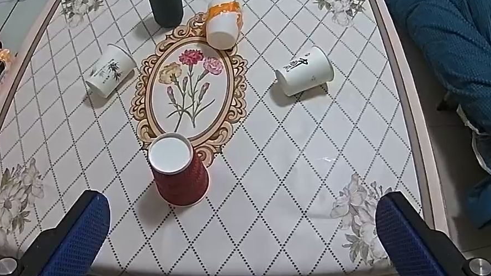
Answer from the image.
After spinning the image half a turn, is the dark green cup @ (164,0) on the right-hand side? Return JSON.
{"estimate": "yes"}
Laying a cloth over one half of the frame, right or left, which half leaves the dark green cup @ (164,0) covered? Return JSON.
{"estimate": "left"}
